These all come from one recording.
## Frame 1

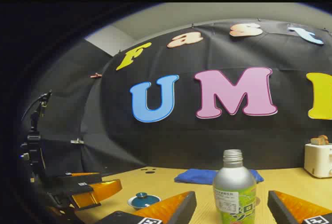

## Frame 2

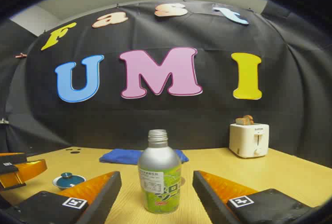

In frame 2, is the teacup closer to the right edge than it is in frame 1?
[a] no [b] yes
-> a
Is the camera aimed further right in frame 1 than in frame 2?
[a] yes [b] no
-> b
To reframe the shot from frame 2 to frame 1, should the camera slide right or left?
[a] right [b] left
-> b
